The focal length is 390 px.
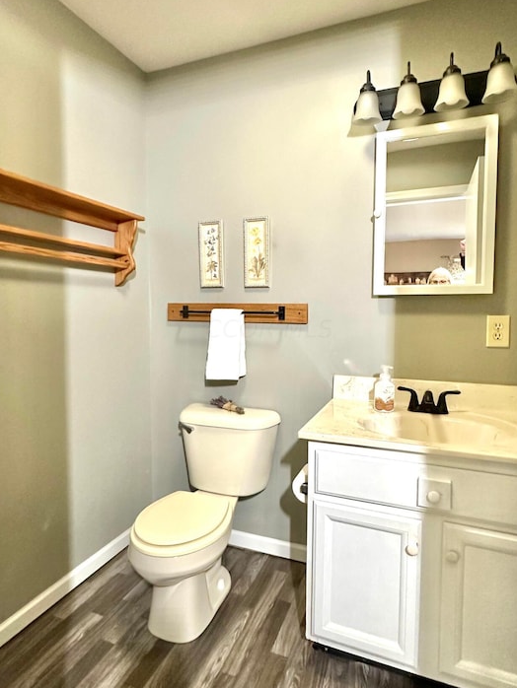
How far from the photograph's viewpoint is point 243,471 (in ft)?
5.95

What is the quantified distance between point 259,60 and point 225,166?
1.65ft

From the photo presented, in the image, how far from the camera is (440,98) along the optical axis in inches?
56.7

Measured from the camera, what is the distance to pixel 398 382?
66.1 inches

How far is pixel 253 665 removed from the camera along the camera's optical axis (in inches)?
55.7

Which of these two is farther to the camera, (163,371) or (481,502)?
(163,371)

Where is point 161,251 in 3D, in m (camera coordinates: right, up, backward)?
(-0.52, 0.50, -2.12)

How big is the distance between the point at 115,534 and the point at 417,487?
154 cm

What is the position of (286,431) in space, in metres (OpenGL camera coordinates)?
(0.14, -0.42, -1.93)

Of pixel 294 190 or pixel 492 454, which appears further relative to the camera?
pixel 294 190

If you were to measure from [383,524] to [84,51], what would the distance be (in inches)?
88.4

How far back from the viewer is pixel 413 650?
127 centimetres

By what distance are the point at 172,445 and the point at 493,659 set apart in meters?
1.58

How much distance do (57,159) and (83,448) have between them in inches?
49.5

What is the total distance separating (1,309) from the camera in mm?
1446

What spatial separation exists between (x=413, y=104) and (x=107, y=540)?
2.37 meters

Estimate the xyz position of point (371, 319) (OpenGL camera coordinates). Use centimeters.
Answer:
(50, 11, -173)

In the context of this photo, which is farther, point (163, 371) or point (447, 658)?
point (163, 371)

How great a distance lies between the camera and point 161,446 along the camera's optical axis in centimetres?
221

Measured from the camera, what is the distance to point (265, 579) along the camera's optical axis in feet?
6.07

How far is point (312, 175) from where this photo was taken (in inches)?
69.9
